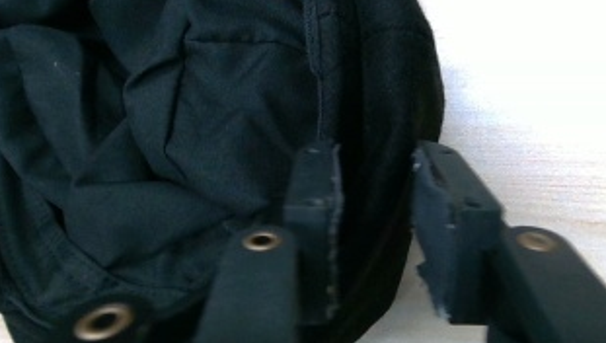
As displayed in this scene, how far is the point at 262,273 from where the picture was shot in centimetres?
6.6

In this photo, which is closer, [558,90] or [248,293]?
[248,293]

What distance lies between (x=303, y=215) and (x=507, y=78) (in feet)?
0.41

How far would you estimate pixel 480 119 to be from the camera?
0.16 m

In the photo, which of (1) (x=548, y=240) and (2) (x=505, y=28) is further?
(2) (x=505, y=28)

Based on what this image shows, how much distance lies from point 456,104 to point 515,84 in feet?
0.08

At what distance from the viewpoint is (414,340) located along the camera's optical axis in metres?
0.16

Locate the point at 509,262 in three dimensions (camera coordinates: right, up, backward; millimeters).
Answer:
(33, -14, -66)

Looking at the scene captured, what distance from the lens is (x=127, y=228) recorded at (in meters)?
0.19

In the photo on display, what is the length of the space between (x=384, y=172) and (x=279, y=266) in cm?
5.3

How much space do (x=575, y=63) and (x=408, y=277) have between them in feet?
0.34

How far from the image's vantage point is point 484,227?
0.236 feet

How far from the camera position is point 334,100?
0.395 feet

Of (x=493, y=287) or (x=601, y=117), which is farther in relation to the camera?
(x=601, y=117)

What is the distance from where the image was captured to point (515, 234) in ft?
0.23

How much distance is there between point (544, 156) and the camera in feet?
0.49

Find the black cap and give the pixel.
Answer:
(197, 100)

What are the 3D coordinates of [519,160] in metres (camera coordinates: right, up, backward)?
(0.082, 0.004, -0.154)
